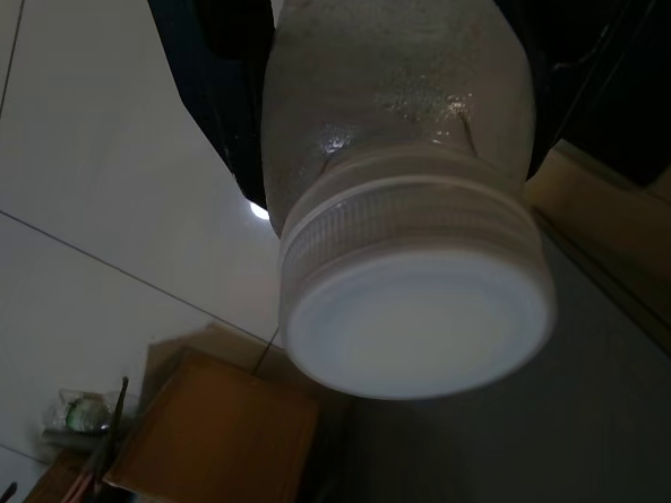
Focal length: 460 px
What's the depth of the surface at <84, 306> in this frame? Measure in cm.
86.1 cm

Tell me how far into the scene the white screw cap seen at <412, 318> sits, measured from the camera. Measure in cm.
6.5 cm

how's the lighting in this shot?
Dim, mostly in shadow

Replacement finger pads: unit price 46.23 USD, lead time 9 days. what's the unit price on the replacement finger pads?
The replacement finger pads are 46.23 USD each.

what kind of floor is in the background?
Pale tiles with dark joint lines

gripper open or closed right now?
Closed around a clear container

Tell me: the surface at <166, 219> or the surface at <530, 118>, which is nearer the camera?
the surface at <530, 118>

